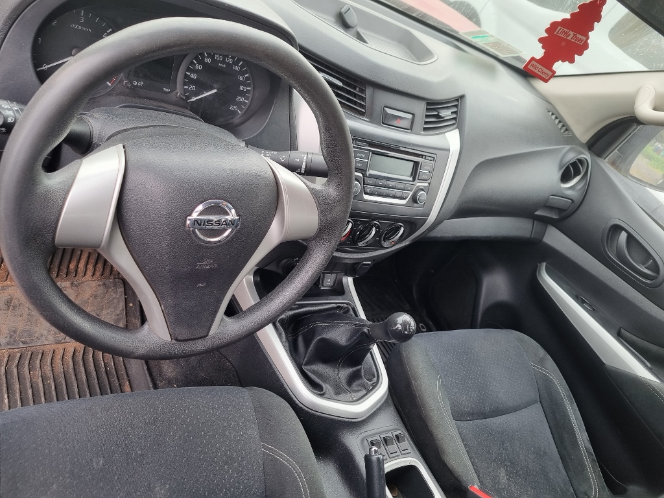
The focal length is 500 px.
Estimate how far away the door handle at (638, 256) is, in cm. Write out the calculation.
Edge pixels: (617, 240), (657, 277)
Physical size: about 12.4 cm
Size in pixels = sqrt((657 - 617)^2 + (277 - 240)^2) = 54 px
Distance from the camera = focal length * physical size / size in pixels = 500 * 12.4 / 54 = 114.8 cm
